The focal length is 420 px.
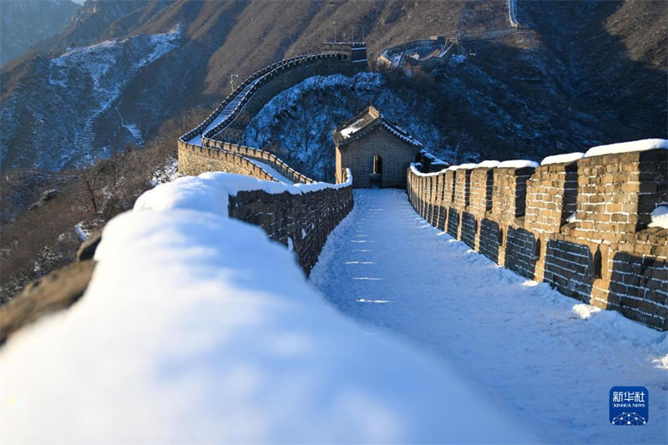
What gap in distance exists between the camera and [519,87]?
211ft

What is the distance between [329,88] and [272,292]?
51.2 metres

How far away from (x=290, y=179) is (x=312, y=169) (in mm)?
16870

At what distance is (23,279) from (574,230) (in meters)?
29.4

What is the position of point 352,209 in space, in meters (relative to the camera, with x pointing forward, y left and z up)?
(21.52, -0.96, 0.69)

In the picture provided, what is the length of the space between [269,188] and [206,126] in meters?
41.7

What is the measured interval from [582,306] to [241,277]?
4.93 metres

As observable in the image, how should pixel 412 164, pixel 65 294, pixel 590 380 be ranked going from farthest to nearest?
pixel 412 164, pixel 590 380, pixel 65 294

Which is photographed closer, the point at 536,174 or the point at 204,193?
the point at 204,193

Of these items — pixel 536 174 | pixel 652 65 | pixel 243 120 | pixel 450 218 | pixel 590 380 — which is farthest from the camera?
pixel 652 65

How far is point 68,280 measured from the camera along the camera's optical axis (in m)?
1.95

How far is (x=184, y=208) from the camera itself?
8.67 feet

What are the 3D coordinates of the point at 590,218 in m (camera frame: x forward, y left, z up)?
(5.39, -3.30, 0.05)

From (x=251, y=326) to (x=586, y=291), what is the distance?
5.30m

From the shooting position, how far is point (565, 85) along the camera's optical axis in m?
72.1

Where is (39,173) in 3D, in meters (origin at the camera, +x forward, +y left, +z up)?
(49.97, 35.10, 5.87)

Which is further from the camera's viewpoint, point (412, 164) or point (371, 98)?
point (371, 98)

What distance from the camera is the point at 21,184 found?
46281 millimetres

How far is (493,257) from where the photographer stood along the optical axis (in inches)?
329

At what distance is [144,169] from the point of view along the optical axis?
41.4 metres

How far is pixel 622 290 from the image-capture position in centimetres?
467

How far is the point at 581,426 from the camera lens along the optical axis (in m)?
2.96
